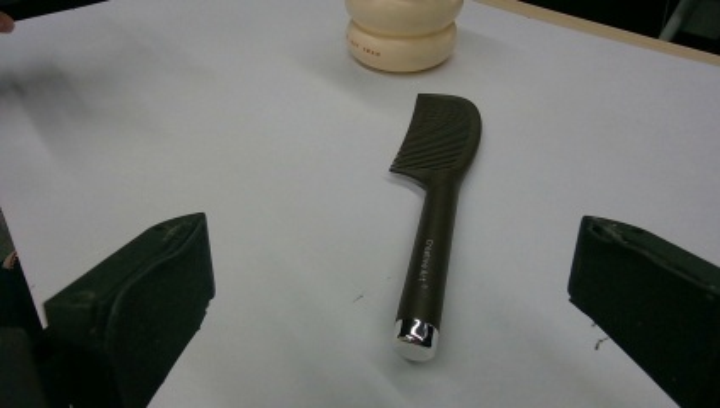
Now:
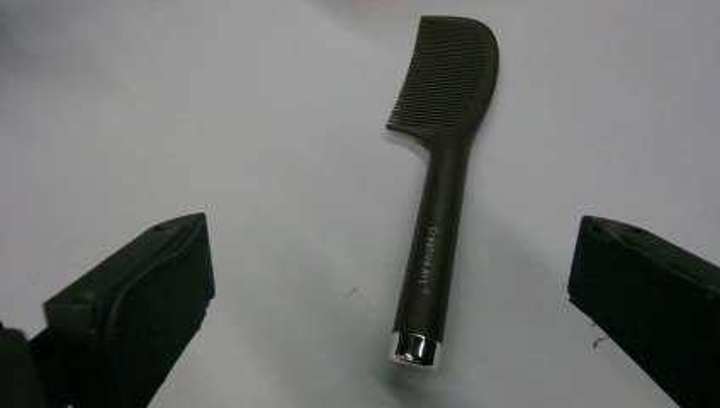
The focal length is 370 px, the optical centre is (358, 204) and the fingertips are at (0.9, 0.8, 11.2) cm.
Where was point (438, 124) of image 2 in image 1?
[433, 169]
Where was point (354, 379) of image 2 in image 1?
[359, 370]
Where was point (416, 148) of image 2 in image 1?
[414, 188]
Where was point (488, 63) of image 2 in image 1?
[473, 127]
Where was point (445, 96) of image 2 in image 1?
[438, 148]
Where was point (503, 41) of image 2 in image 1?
[485, 114]
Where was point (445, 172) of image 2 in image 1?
[439, 202]
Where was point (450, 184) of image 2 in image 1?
[443, 209]
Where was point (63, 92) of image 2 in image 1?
[114, 135]
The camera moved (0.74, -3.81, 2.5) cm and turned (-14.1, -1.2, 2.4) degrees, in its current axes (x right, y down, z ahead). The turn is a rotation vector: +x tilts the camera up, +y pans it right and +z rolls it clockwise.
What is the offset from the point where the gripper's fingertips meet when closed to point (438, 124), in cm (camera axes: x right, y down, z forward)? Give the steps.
In image 1: (433, 169)
Lens distortion: small
Without the rotation = (433, 169) rotated by (14.1, 1.2, -2.4) degrees = (442, 69)
Shift in y = 69 - 124 = -55 px
Pixels from centre = 69 - 204 = -135 px
Depth = (focal length * move down - pixels from centre * move ahead) / shift = (370 * (-3.81) - (-135) * 2.5) / (-55) = (-1409.7 - (-337.5)) / (-55) = -1072.2 / (-55) = 19.5 cm
Right of the camera = (x - centre x) * depth / focal length = (438 - 358) * 19.5 / 370 = 4.2 cm
Down from the camera = (y - centre y) * depth / focal length = (124 - 204) * 19.5 / 370 = -4.2 cm
From the fingertips = (right, down, depth) - fingertips = (4.2, -4.2, 19.5) - (0.9, 0.8, 11.2) = (3.3, -5.0, 8.3) cm
If I closed now, would that point be between the fingertips? no
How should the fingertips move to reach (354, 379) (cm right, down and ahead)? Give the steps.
In image 1: (359, 370)
Lens distortion: small
Without the rotation = (359, 370) rotated by (14.1, 1.2, -2.4) degrees = (371, 269)
Shift in y = 269 - 379 = -110 px
Pixels from centre = 269 - 204 = 65 px
Depth = (focal length * move down - pixels from centre * move ahead) / shift = (370 * (-3.81) - 65 * 2.5) / (-110) = (-1409.7 - 162.5) / (-110) = -1572.2 / (-110) = 14.3 cm
Right of the camera = (x - centre x) * depth / focal length = (354 - 358) * 14.3 / 370 = -0.2 cm
Down from the camera = (y - centre y) * depth / focal length = (379 - 204) * 14.3 / 370 = 6.8 cm
From the fingertips = (right, down, depth) - fingertips = (-0.2, 6.8, 14.3) - (0.9, 0.8, 11.2) = (-1.1, 6.0, 3.1) cm
If I closed now, would that point be between the fingertips? no
